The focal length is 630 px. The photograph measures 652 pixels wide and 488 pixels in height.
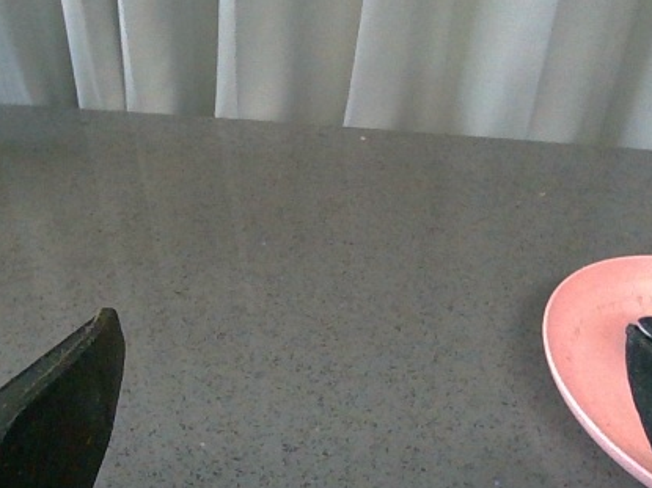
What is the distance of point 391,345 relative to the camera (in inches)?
17.31

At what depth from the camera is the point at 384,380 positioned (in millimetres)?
414

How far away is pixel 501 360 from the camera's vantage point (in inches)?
16.96

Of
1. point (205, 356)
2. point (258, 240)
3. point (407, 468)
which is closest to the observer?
point (407, 468)

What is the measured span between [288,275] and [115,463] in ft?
0.644

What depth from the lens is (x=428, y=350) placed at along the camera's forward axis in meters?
0.436

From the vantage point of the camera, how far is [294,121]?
0.758 metres

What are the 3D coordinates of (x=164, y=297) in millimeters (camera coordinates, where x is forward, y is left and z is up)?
(478, 123, -40)

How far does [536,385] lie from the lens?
413mm

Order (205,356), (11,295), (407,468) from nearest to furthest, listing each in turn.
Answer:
1. (407,468)
2. (205,356)
3. (11,295)

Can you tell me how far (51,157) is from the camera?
66.5 cm

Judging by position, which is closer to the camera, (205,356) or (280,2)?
(205,356)

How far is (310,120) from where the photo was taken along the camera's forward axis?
2.495 feet

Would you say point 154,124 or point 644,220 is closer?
point 644,220

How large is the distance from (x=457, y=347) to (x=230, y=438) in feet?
0.546

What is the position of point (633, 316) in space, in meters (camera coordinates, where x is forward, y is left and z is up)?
(0.464, -0.224, -0.052)

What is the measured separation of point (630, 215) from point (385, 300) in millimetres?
267

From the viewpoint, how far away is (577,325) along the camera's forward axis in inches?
17.73

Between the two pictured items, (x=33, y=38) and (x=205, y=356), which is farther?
(x=33, y=38)

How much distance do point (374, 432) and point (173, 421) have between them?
4.77 inches

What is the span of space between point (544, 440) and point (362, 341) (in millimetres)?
131

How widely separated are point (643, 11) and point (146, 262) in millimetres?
553

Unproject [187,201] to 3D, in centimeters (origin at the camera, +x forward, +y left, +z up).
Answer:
(59.4, 13.2, 4.1)
